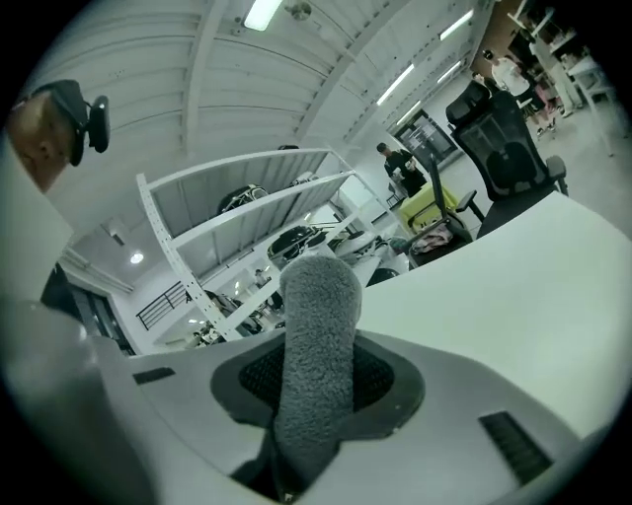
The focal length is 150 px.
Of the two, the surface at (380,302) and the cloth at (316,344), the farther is the surface at (380,302).
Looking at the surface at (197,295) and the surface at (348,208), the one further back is the surface at (348,208).
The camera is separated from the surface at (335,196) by 2.12 meters.
